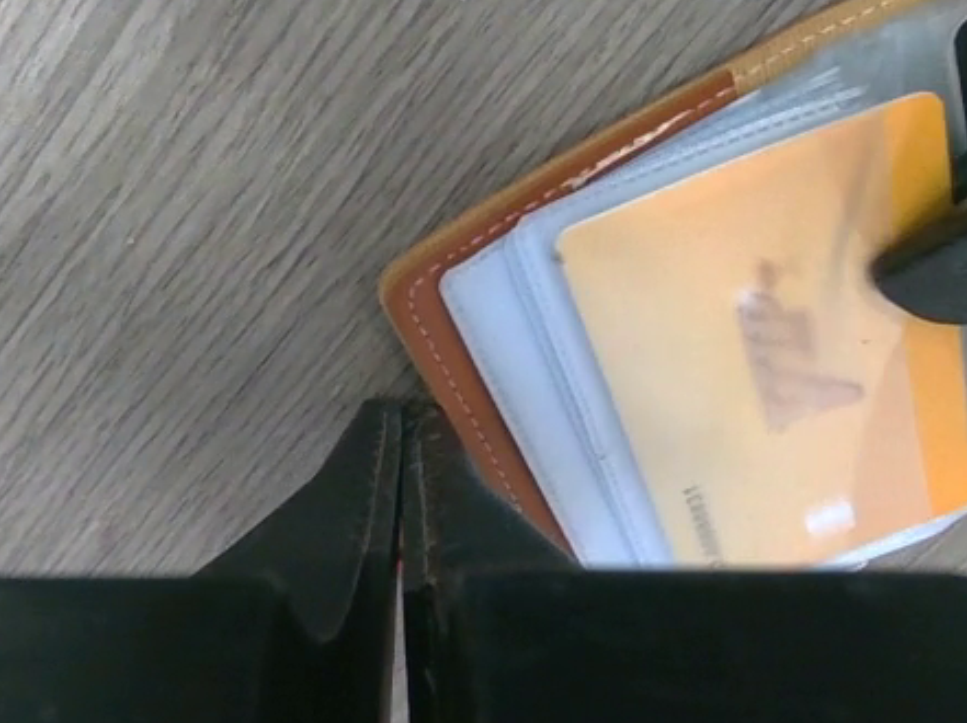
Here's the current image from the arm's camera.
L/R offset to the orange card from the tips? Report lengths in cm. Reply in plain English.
My estimate is 5.9 cm to the right.
